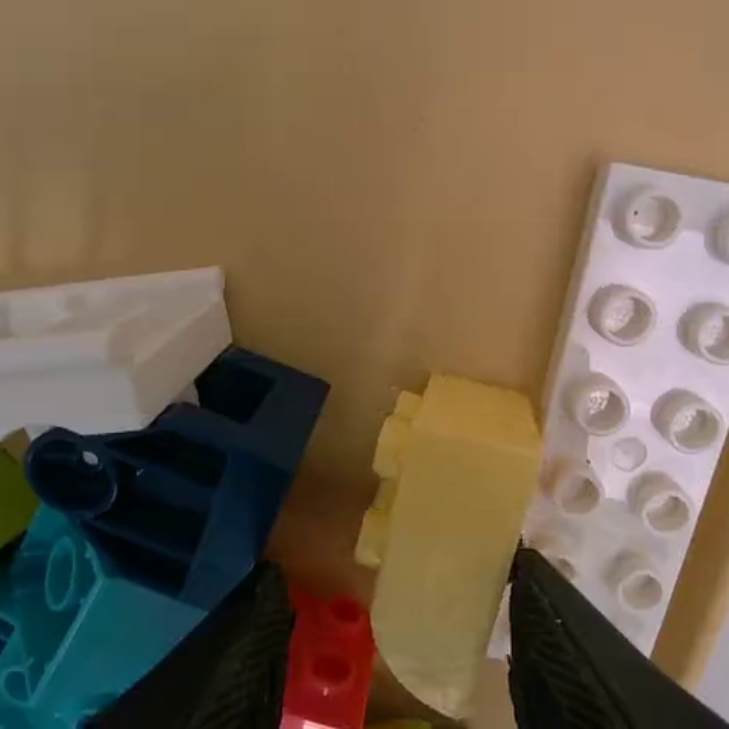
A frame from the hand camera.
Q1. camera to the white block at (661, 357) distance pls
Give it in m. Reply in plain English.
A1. Approximately 0.104 m.

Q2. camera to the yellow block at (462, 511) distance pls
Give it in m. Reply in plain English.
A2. Approximately 0.091 m.

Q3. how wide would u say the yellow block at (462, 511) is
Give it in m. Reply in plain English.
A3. Probably around 0.024 m.

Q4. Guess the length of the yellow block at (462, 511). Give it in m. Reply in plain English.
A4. I'd guess 0.053 m.

